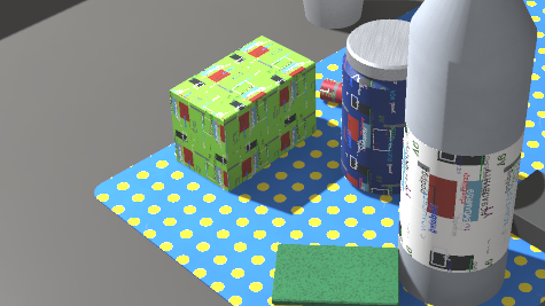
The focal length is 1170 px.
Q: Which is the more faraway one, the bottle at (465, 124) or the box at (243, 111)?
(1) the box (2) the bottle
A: (1) the box
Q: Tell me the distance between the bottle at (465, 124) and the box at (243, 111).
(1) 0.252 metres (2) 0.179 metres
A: (1) 0.252 metres
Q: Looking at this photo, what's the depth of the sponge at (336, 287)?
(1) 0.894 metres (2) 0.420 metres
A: (1) 0.894 metres
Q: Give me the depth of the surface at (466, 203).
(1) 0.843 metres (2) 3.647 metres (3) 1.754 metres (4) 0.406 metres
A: (1) 0.843 metres
